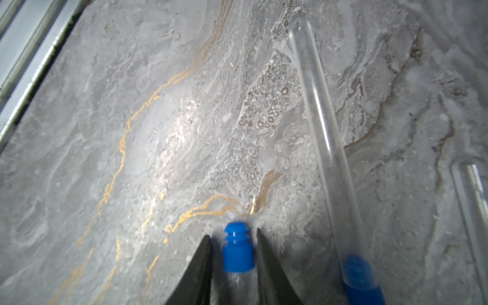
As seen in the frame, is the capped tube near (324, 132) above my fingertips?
Yep.
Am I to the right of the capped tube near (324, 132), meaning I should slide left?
Nope
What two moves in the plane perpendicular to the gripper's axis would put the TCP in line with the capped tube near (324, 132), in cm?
The alignment correction needed for the capped tube near (324, 132) in the gripper's own frame is 5.3 centimetres to the right and 5.0 centimetres up.
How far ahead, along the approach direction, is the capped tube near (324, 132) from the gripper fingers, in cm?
Counting only the direction the gripper points, the capped tube near (324, 132) is ahead of the jaw tips by 3.6 centimetres.
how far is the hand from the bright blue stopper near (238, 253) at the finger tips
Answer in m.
Straight-line range from the fingertips to the bright blue stopper near (238, 253): 0.008 metres.
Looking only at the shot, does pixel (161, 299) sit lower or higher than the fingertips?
In the shot, pixel (161, 299) appears lower than the fingertips.
